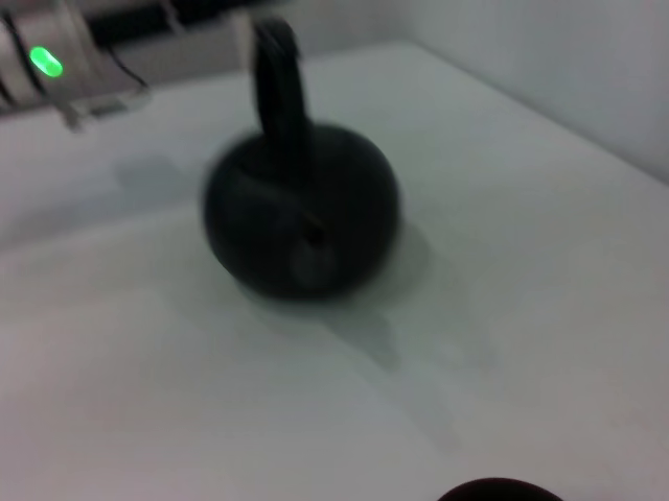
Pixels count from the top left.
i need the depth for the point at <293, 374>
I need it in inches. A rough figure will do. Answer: In this image, the depth of the point at <293, 374> is roughly 14 inches.
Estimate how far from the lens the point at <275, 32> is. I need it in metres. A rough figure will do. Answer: The point at <275, 32> appears at a camera distance of 0.35 metres.
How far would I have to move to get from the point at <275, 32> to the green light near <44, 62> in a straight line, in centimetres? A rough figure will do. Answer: The vector from the point at <275, 32> to the green light near <44, 62> has a length of 17 centimetres.
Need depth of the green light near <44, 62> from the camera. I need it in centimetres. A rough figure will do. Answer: The camera is separated from the green light near <44, 62> by 42 centimetres.
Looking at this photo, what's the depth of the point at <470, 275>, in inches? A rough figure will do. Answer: The point at <470, 275> is at a depth of 17 inches.
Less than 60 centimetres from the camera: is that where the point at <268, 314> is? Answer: yes
